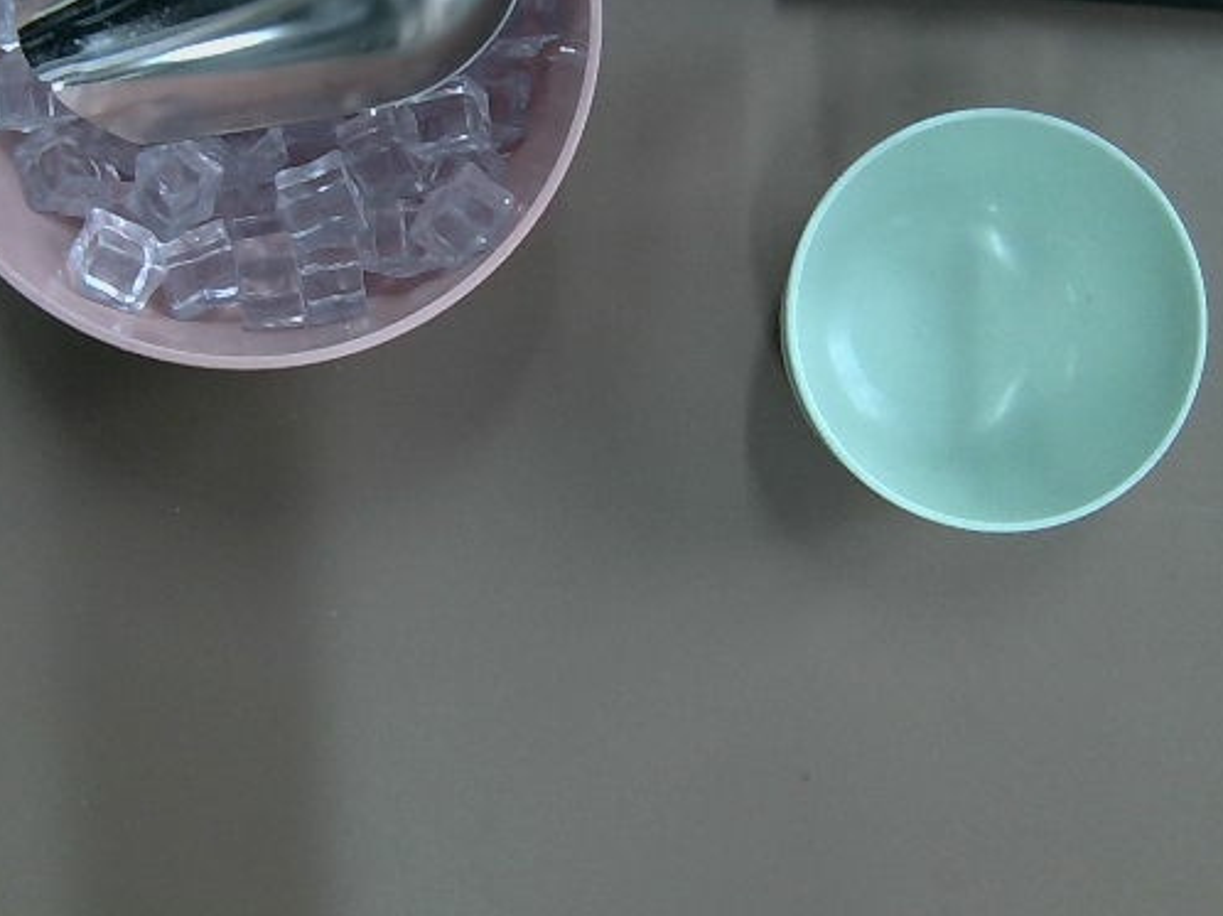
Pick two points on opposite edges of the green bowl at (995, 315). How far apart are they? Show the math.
Physical size ≈ 13.5 cm
Edge pixels: (994, 109), (994, 531)
Apparent size = 531 - 109 = 422 px
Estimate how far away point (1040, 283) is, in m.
0.400
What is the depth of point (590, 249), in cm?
41.2
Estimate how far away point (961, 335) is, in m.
0.407
